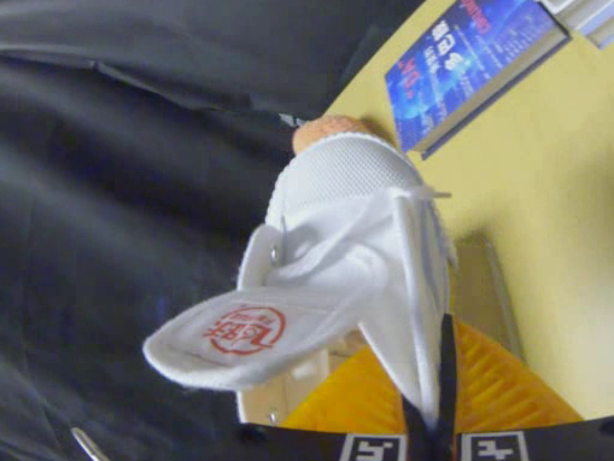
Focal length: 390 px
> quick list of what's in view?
A white shoe, a blue book, a yellow tabletop, black fabric and orange-yellow gripper fingers.
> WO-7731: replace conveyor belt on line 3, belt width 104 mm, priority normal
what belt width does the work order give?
The work order gives a belt width of 104 mm.
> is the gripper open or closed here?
It looks mostly closed, with its two fingers close together.
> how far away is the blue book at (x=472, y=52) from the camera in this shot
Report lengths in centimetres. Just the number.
38.6
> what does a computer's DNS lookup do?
It translates a domain name into an IP address so the computer can reach the right server.
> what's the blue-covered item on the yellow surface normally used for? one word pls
Reading
